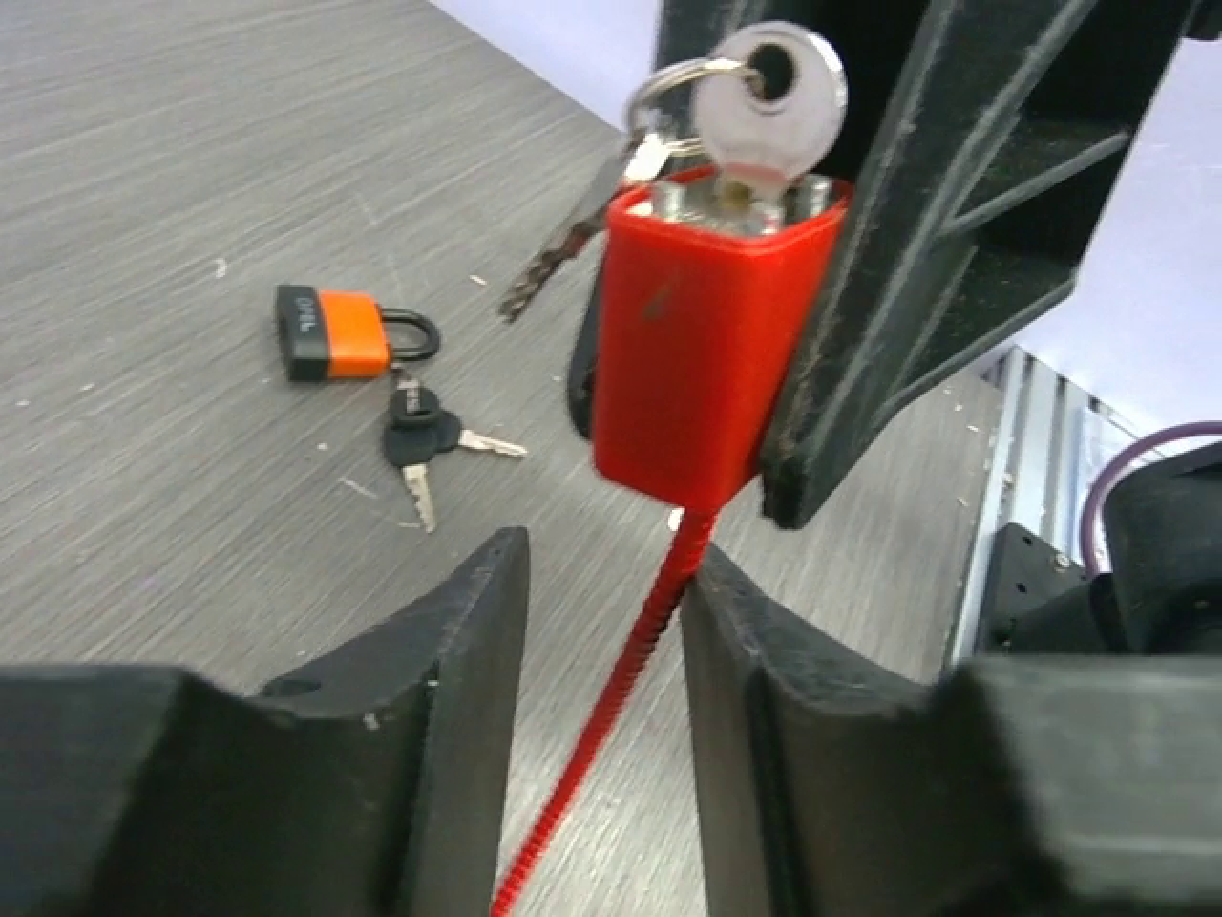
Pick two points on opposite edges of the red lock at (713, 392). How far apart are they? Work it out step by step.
Physical span ≈ 2.9 cm
Edges: (705, 511), (726, 233)
Span in the image = √((726 − 705)² + (511 − 233)²) = 279 px
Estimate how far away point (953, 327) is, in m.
0.109
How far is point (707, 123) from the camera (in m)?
0.076
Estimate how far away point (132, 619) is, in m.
0.251
